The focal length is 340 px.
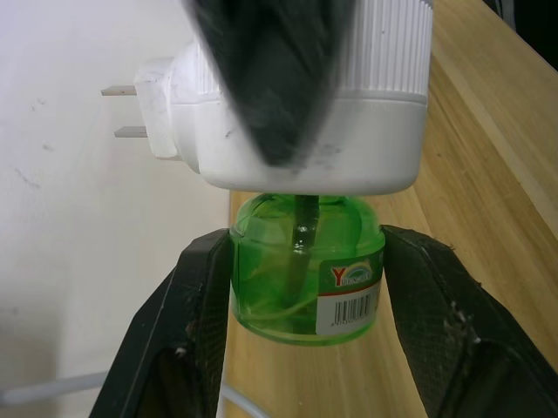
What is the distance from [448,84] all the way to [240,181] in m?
0.32

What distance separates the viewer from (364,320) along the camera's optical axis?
0.09 m

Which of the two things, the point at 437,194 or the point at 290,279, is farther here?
the point at 437,194

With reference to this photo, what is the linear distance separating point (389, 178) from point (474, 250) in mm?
218

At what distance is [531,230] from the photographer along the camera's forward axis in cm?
23.0

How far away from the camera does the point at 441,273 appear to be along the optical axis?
0.07 meters

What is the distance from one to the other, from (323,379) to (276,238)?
0.21 metres

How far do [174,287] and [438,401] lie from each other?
57mm

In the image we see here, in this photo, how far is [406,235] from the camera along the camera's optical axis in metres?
0.09

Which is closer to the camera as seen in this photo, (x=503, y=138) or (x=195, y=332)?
(x=195, y=332)

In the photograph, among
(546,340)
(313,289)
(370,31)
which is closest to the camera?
(370,31)

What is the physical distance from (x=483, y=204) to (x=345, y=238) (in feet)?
0.71

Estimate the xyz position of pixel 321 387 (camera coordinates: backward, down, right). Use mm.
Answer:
(-253, 135, 34)

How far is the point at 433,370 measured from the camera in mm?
68

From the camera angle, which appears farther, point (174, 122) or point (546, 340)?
point (546, 340)

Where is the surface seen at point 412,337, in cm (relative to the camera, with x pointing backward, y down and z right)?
(-7.8, 3.0, 3.1)

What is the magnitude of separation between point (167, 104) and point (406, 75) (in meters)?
0.05

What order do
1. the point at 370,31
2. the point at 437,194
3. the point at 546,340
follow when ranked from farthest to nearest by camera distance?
1. the point at 437,194
2. the point at 546,340
3. the point at 370,31

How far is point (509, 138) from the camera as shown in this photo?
26.6 centimetres

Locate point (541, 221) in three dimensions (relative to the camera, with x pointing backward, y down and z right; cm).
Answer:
(-22.9, 1.1, 18.1)

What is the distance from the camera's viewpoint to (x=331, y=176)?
0.06 meters

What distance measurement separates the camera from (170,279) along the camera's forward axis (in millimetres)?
72

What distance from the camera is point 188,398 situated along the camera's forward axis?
62 millimetres
